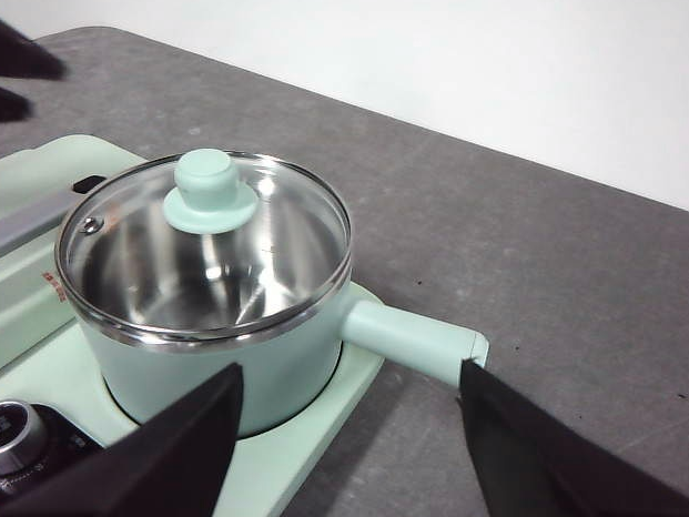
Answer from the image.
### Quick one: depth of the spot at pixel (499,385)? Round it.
0.11 meters

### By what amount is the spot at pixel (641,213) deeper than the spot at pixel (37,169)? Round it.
0.16 meters

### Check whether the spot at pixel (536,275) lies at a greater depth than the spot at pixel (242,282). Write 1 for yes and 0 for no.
1

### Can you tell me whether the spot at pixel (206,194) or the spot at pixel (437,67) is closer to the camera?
The spot at pixel (206,194)

